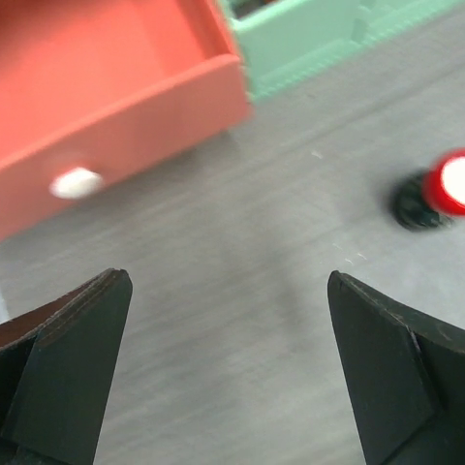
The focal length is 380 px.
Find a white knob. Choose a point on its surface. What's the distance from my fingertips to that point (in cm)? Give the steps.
Where the fingertips would meet: at (227, 281), depth ≈ 14.9 cm
White knob: at (78, 183), depth ≈ 17.7 cm
Ahead = object depth - fingertip depth = 17.7 - 14.9 = 2.8 cm
Right of the fingertips ≈ -7.0 cm
Down from the fingertips ≈ -4.2 cm
Straight-line distance = √(ahead² + right² + down²) = √(2.8² + (-7.0)² + (-4.2)²) = 8.6 cm
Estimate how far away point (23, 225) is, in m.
0.212
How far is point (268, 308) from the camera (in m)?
0.269
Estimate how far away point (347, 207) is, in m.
0.267
